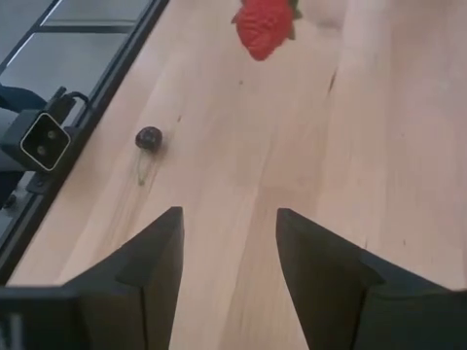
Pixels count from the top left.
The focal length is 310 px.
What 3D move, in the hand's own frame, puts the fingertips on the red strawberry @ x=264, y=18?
Right 2.4 centimeters / up 7.6 centimeters / forward 9.6 centimeters.
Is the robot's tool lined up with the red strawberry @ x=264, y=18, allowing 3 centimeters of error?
No.
